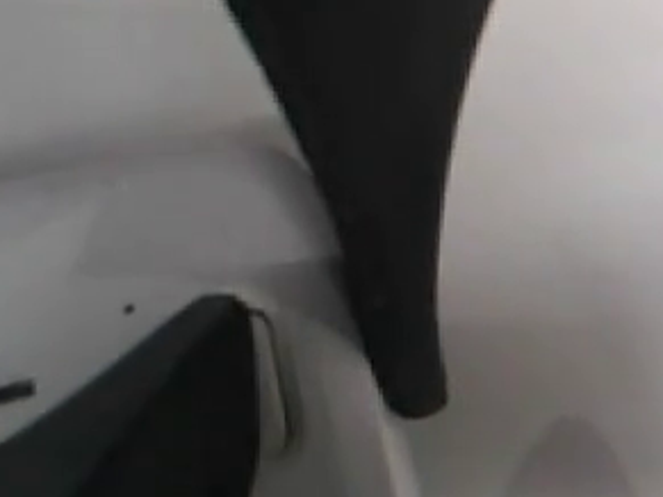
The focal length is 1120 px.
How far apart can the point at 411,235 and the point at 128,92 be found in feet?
0.244

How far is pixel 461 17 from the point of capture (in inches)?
3.76

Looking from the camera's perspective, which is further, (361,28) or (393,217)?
(393,217)

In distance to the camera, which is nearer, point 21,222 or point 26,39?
point 21,222

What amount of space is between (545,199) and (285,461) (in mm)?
56

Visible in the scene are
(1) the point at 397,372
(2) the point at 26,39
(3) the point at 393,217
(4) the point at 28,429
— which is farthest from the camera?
(2) the point at 26,39

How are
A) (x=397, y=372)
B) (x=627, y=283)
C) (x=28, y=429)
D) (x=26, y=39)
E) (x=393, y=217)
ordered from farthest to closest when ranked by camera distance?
(x=26, y=39), (x=627, y=283), (x=397, y=372), (x=393, y=217), (x=28, y=429)

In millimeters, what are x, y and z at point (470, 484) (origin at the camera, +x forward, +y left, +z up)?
(155, -19, -32)

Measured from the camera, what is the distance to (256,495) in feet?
0.437

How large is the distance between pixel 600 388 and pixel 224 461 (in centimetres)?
6.2

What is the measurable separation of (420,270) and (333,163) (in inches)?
0.82

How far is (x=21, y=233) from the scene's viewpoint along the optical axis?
0.145 meters

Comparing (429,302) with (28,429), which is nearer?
(28,429)

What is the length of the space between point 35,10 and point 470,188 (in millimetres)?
75

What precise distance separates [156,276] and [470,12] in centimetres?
6.1

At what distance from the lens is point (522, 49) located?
6.65 inches

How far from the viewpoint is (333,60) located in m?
0.096

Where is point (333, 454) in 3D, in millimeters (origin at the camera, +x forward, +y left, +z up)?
(134, -1, -24)

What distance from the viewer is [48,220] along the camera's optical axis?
5.71 inches

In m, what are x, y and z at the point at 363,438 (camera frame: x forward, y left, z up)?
(0.134, -0.004, -0.022)

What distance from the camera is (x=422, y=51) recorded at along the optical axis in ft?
0.319

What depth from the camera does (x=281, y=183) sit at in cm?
14.2

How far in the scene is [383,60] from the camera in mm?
97
